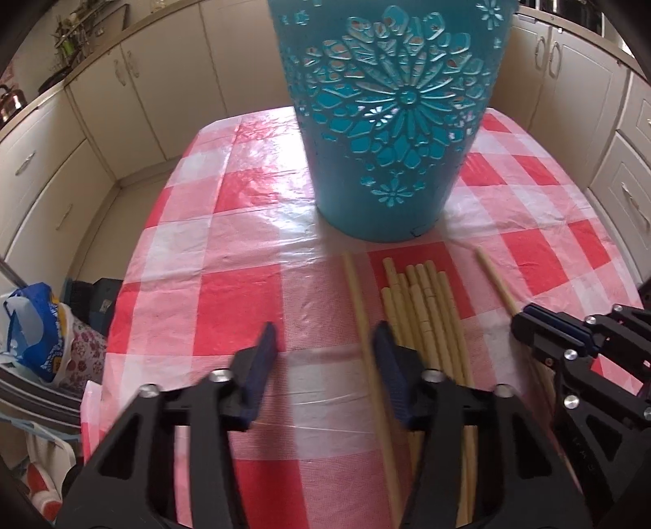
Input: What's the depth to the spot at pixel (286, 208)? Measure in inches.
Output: 7.2in.
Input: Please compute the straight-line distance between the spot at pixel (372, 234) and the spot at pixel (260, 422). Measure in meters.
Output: 0.127m.
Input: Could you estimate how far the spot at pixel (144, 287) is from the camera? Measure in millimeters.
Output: 149mm.
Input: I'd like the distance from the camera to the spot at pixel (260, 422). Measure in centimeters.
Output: 10.2cm.
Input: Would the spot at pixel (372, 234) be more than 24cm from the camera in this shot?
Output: No.
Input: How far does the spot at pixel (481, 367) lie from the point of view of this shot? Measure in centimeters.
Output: 10.9cm.
